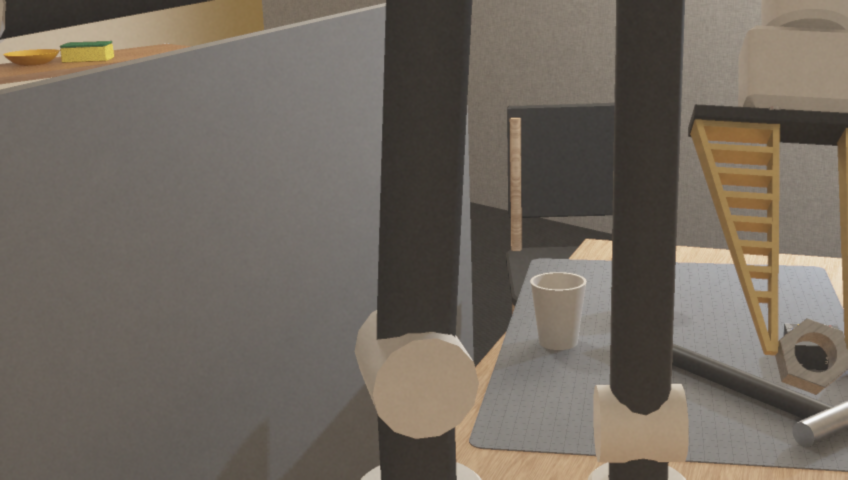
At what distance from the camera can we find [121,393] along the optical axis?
104.5 cm

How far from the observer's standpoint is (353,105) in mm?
1470

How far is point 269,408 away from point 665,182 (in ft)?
2.019

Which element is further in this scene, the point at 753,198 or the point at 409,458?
the point at 409,458

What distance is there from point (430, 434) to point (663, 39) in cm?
38.1

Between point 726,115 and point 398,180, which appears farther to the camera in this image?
point 398,180

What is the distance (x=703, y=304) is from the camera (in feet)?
5.052

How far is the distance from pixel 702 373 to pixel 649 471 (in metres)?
0.337

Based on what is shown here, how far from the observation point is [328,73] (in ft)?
4.576

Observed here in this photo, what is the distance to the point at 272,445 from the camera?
133.2 centimetres

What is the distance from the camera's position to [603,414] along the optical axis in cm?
96.7

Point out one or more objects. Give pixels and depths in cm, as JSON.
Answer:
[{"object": "hammer", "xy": [771, 394], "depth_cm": 121.2}, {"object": "nut", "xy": [820, 337], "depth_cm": 45.8}]

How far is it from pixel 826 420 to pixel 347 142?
2.249ft

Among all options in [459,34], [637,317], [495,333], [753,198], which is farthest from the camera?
[495,333]

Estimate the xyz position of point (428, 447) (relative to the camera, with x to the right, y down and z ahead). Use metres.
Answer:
(0.004, 0.182, 0.969)

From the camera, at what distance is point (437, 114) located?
88.8 centimetres

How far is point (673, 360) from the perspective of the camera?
4.349ft

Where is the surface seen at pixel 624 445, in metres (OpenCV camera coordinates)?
(0.175, 0.180, 0.967)
